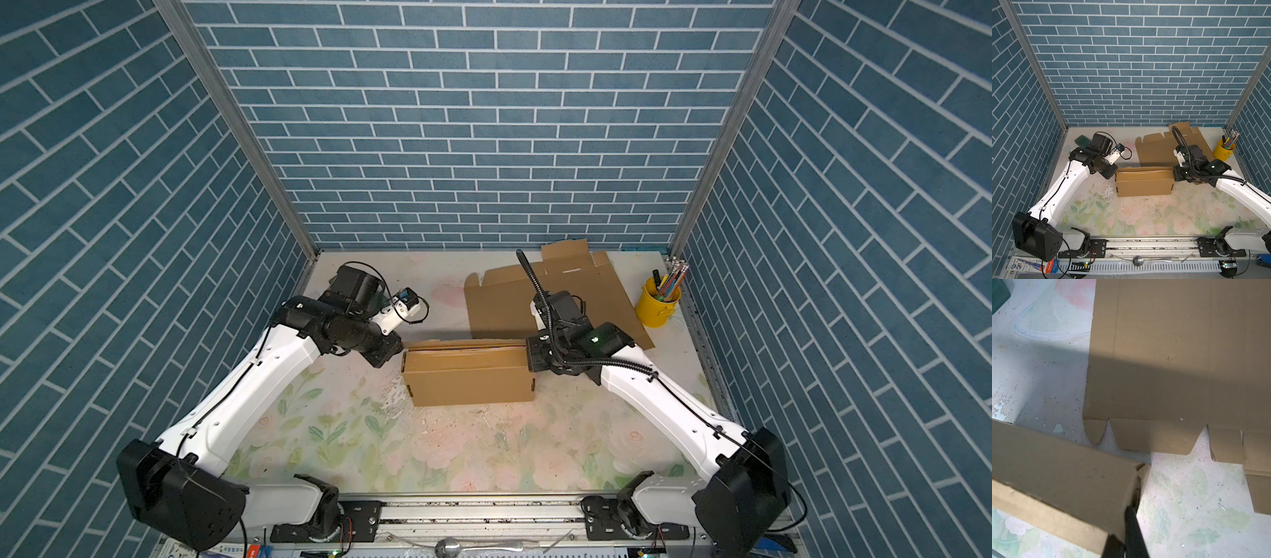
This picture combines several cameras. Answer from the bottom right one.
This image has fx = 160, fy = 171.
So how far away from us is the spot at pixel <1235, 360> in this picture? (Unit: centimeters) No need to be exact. 26 cm
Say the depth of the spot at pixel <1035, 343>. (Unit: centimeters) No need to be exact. 33 cm
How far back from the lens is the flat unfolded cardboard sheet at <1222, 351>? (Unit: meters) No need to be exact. 0.26 m
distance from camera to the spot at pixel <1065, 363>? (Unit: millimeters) 312 mm
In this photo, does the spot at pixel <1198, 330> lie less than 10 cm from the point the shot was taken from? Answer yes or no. no
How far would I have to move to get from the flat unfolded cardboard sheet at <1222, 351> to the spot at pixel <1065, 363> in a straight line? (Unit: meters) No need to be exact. 0.28 m
